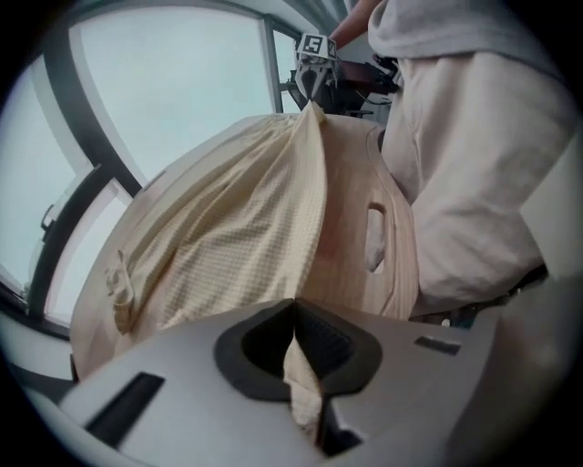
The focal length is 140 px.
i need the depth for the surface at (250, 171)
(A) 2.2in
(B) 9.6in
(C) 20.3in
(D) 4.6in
B

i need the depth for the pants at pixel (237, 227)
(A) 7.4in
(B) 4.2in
A

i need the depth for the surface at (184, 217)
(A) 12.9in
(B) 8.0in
B

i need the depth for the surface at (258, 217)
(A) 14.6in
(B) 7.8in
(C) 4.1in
B

